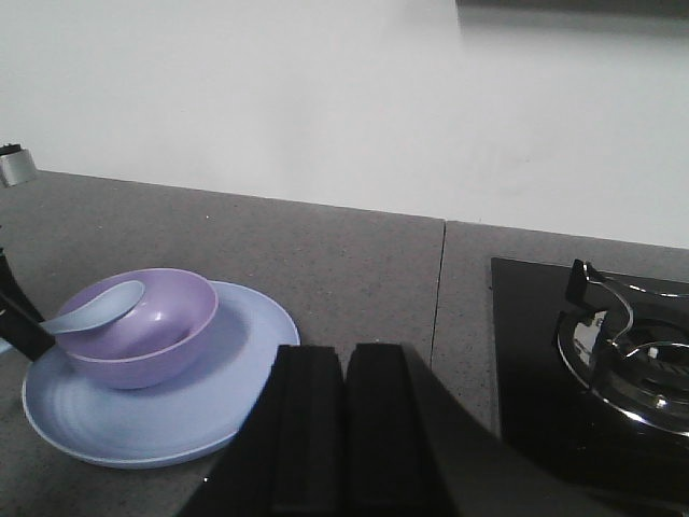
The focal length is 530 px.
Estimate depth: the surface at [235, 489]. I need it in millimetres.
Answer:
Roughly 71 mm.
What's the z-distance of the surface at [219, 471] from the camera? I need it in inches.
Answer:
Roughly 3.0 in.
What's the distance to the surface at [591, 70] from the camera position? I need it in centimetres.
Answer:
Roughly 64.5 cm.
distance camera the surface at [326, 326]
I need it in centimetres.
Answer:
Roughly 54.6 cm.
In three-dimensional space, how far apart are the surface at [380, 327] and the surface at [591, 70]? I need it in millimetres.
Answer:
Roughly 405 mm.
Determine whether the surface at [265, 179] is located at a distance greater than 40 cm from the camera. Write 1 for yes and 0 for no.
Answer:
1
